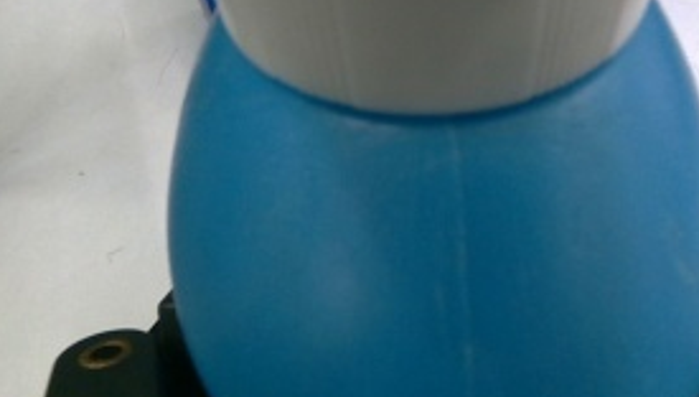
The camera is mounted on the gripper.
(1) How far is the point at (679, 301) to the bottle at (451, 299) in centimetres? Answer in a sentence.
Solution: Measured point to point, the point at (679, 301) and the bottle at (451, 299) are 3.1 centimeters apart.
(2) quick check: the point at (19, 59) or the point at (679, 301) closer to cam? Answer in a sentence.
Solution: Of the point at (19, 59) and the point at (679, 301), the lower depth value goes to the point at (679, 301).
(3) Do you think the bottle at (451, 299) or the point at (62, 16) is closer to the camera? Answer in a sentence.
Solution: Of the bottle at (451, 299) and the point at (62, 16), the camera is closer to the bottle at (451, 299).
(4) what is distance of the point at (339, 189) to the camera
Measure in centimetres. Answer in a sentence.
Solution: The point at (339, 189) has a depth from the camera of 6.1 centimeters.
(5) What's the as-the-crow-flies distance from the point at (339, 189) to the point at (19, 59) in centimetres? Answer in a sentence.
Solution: The vector from the point at (339, 189) to the point at (19, 59) has a length of 35.7 centimeters.
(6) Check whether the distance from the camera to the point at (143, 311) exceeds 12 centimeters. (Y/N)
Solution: Y.
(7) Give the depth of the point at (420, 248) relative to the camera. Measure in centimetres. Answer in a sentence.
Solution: The point at (420, 248) lies at roughly 5.9 centimeters from the camera.
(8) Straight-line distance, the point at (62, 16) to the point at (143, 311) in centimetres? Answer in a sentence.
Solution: Going straight from the point at (62, 16) to the point at (143, 311) covers 23.8 centimeters.
